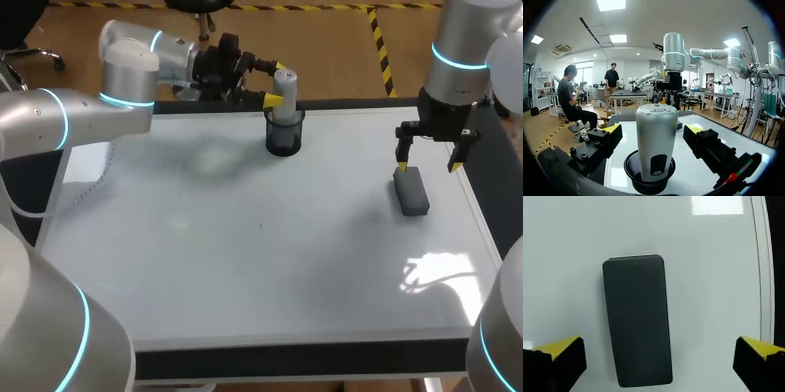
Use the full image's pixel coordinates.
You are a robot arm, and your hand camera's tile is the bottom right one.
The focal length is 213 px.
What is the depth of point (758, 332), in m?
0.199
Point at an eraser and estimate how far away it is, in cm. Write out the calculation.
Pixel: (638, 321)
Edge pixels: (609, 323), (668, 319)
Size in the image = √((668 - 609)² + (323 - 319)²) = 59 px
Physical size ≈ 4.6 cm
Distance = focal length · physical size / size in the image = 213 · 4.6 / 59 = 16.6 cm
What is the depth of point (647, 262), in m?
0.159
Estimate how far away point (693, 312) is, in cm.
19.8
